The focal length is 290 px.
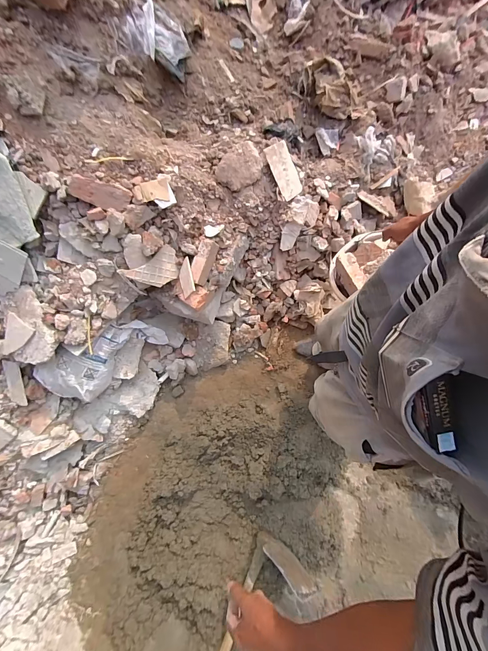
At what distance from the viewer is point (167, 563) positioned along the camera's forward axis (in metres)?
1.16

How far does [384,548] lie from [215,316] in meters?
1.14

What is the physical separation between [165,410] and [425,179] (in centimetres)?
156.1

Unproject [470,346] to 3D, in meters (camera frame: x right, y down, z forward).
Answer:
(0.153, 0.014, 0.192)

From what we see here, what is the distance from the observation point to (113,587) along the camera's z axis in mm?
1188

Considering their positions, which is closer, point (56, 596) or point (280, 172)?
point (280, 172)

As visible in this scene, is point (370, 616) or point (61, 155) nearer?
point (370, 616)

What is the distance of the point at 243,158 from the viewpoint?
3.224 ft

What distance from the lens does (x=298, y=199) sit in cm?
109.5

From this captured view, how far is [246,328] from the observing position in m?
1.25

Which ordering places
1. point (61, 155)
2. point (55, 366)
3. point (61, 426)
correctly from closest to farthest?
point (61, 155), point (55, 366), point (61, 426)

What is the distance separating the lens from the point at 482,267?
6.45 inches

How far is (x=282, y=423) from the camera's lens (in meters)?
1.22

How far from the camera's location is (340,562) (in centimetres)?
115.1

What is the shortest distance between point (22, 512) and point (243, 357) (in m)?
1.05

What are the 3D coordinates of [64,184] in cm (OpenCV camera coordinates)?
(-50.6, -40.1, 82.3)

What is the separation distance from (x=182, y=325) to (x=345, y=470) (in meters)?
0.91

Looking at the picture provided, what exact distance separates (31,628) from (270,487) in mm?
1034

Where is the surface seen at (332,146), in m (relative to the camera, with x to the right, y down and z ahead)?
(0.388, -0.787, 1.239)

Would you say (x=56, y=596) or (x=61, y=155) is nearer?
(x=61, y=155)

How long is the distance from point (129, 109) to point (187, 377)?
1016mm

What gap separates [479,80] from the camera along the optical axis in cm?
128.8

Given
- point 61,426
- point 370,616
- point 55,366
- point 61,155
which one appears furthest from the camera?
point 61,426
